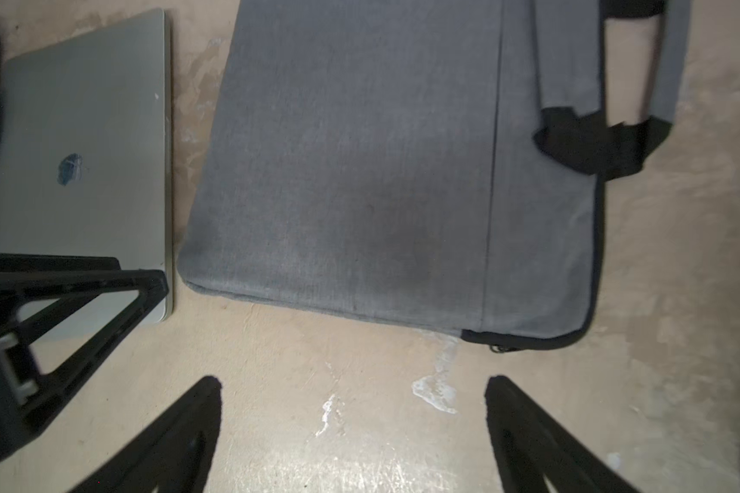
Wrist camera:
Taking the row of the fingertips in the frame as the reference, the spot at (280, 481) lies below it.
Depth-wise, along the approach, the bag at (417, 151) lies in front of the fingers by 15 centimetres.
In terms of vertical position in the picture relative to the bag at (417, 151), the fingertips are further down.
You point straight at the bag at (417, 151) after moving 4 centimetres right and 4 centimetres up.
